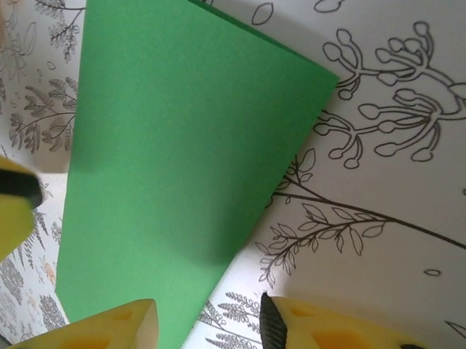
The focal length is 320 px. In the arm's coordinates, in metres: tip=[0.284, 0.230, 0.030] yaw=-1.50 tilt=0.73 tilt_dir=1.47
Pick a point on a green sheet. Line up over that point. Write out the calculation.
Green sheet: pixel (197, 110)
Spot straight below the gripper: (247, 283)
Offset right in the image: about -0.018 m
Offset up in the image: about 0.056 m
Image right, in the arm's axes = (cos(yaw), sin(yaw)) = (cos(-1.50), sin(-1.50)) = (0.071, -0.997)
Image up, in the arm's axes = (-sin(yaw), cos(yaw)) = (0.997, 0.071)
Move = offset right * image right + offset up * image up = -0.018 * (0.071, -0.997) + 0.056 * (0.997, 0.071) = (0.055, 0.022) m
Target = tip + move = (0.284, 0.230) + (0.055, 0.022) = (0.339, 0.252) m
Distance to move = sqrt(0.055^2 + 0.022^2) = 0.059 m
Lined up already (within 0.02 m)? 0.059 >= 0.02, so no
